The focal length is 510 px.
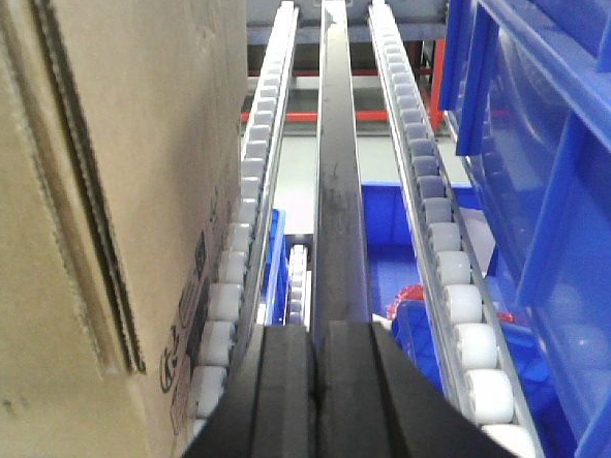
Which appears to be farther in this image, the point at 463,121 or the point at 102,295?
the point at 463,121

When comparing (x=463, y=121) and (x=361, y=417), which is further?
(x=463, y=121)

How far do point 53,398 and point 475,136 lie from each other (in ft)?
1.364

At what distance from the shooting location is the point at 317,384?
0.092 meters

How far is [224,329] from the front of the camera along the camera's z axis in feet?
1.169

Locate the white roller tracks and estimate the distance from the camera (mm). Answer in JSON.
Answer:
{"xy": [451, 287], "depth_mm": 368}

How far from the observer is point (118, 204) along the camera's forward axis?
0.538 feet

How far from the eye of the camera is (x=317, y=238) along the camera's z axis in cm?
37.5

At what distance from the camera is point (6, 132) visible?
122 mm

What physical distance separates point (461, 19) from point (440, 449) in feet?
1.688

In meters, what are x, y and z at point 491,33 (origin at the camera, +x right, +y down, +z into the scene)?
(0.148, -0.155, 0.404)

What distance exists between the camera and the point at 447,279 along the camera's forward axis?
1.235ft

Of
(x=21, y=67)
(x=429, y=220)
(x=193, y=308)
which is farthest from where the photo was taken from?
(x=429, y=220)

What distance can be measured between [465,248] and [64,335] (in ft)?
1.014

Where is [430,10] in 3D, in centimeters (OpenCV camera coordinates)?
(22.1, -38.6, 89.8)

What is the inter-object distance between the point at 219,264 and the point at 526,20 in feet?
0.875

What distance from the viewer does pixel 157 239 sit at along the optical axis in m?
0.207

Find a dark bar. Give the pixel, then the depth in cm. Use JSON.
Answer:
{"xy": [337, 194], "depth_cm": 42.2}

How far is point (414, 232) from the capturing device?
1.453 ft
